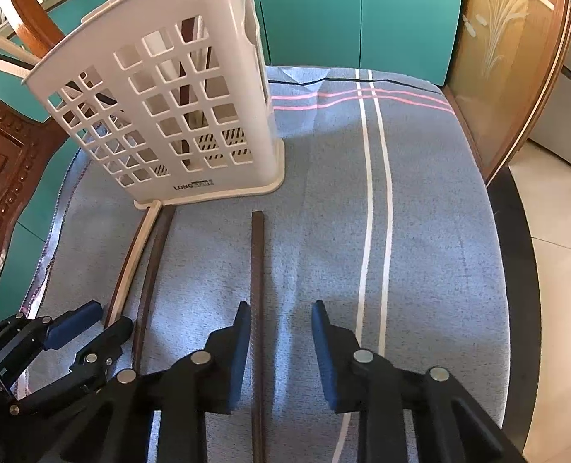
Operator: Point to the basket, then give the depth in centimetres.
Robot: (x=154, y=100), 12 centimetres
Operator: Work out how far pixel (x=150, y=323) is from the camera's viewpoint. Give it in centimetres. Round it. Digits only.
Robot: 15
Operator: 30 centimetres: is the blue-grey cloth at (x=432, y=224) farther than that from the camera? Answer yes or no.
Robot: No
